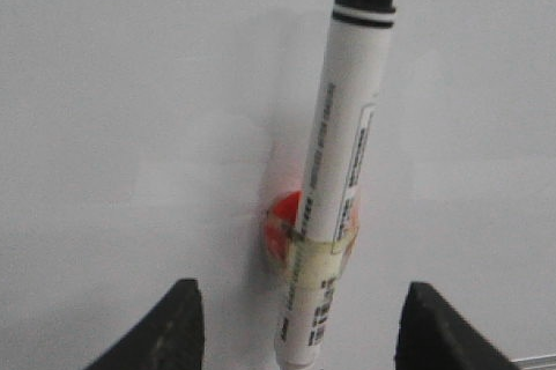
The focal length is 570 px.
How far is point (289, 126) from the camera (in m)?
0.17
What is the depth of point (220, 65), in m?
0.16
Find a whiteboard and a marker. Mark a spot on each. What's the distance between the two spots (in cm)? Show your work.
Whiteboard: at (132, 49), depth ~ 15.3 cm
Marker: at (363, 16), depth ~ 13.3 cm
Offset in the image plane ~ 6.0 cm
Depth offset = 15.3 - 13.3 = 2.0 cm
Distance = sqrt(offset in the image plane**2 + depth offset**2) = sqrt(6.0**2 + 2.0**2) = 6.3 cm
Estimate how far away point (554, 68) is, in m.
0.19
